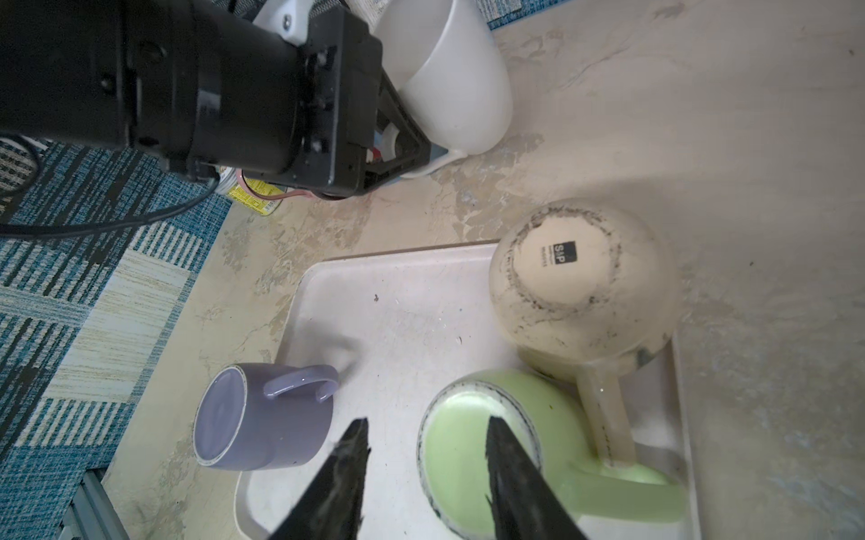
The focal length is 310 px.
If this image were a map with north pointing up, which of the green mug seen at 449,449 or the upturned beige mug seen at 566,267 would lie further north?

the upturned beige mug

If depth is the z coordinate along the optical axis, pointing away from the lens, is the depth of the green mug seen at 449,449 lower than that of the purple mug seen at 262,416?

yes

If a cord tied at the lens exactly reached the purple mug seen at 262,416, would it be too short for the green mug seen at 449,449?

no

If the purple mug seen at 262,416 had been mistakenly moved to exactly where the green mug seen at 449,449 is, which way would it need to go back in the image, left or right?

left

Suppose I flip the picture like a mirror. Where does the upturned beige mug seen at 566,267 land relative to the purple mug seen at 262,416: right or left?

left

